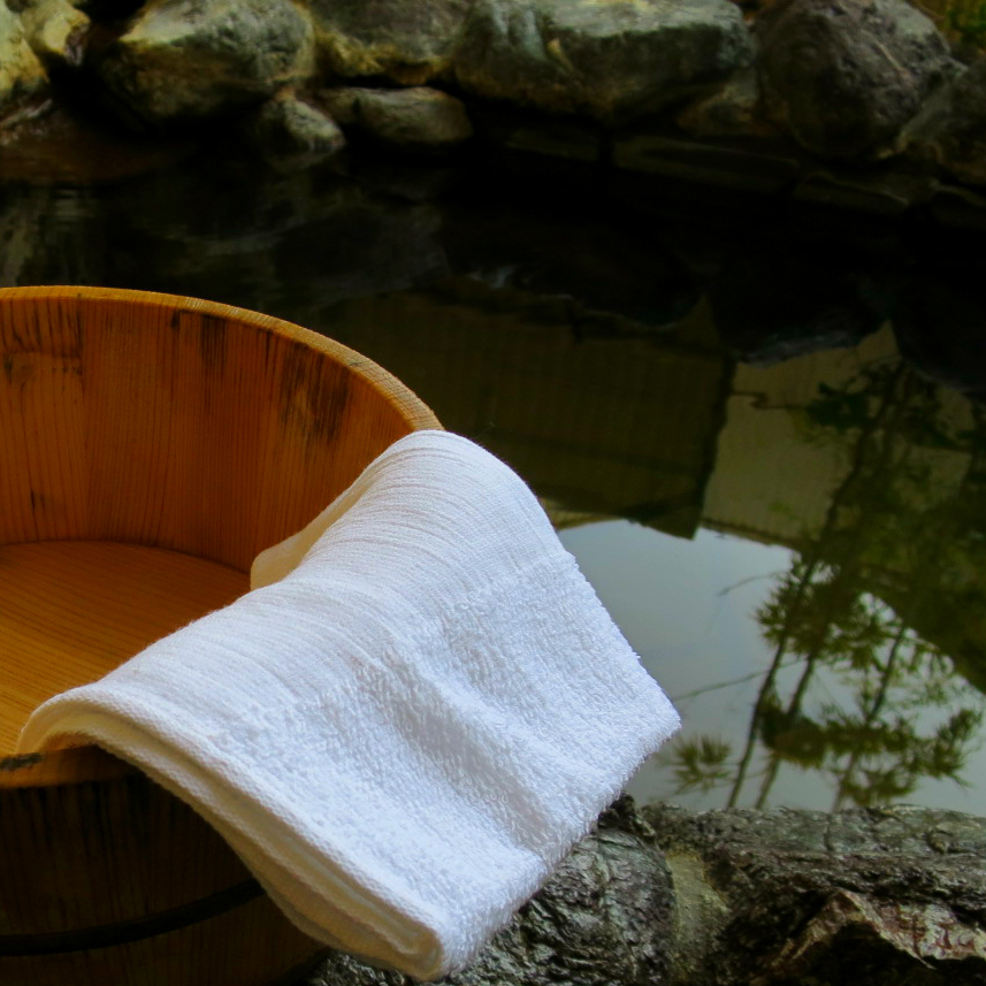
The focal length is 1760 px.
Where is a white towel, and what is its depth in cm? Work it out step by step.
Position in the image: (395, 708)
Edges: (20, 746), (621, 635)
Apparent size = √((621 - 20)² + (746 - 635)²) = 611 px
Real size ≈ 17.2 cm
Distance = focal length · real size / apparent size = 1760 · 17.2 / 611 = 49.5 cm
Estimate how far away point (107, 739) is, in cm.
46.4
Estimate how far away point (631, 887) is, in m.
0.689
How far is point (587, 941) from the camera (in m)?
0.667
